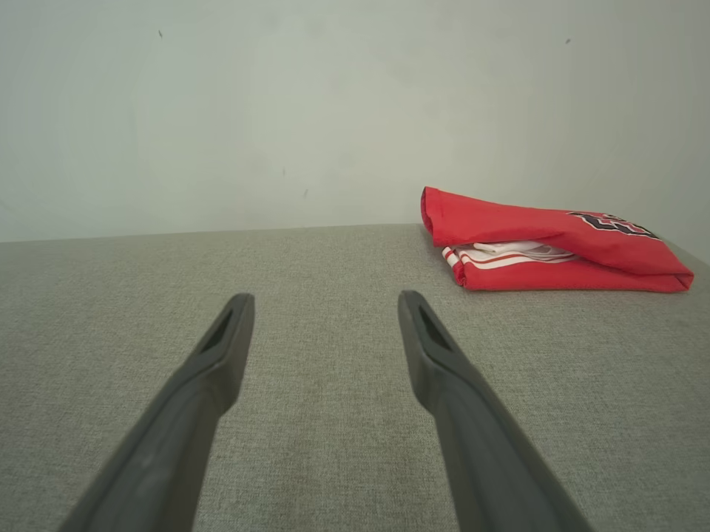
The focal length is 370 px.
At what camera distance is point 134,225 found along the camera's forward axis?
0.613 meters

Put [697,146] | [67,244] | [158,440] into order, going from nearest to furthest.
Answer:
[158,440]
[67,244]
[697,146]

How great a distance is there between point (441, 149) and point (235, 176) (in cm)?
32.5

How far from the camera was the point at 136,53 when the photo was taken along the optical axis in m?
0.493

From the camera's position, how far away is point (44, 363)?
9.51 inches

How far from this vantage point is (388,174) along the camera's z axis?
573 millimetres

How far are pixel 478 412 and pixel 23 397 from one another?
286 mm

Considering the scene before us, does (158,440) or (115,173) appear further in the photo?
(115,173)

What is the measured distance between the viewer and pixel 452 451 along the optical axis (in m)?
0.070

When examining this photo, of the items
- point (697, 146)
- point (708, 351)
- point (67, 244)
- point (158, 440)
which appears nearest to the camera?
point (158, 440)

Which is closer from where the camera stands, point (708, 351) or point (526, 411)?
point (526, 411)

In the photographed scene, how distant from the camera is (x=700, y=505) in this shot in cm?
16.0

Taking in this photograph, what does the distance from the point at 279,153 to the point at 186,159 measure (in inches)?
5.93

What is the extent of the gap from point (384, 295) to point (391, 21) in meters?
0.393

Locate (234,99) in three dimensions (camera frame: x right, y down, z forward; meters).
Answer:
(-0.176, -0.245, 0.522)

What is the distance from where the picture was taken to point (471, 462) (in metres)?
0.064

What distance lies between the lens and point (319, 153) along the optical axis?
1.830 ft

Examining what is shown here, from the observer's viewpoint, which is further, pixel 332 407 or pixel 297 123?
pixel 297 123

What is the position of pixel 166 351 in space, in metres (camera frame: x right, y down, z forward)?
(-0.132, 0.060, 0.248)

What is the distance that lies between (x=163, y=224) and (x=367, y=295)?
1.552 feet

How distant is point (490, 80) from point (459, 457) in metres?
0.557

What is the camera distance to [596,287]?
29.9 cm

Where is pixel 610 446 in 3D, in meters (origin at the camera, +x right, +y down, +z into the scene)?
(0.129, 0.092, 0.186)
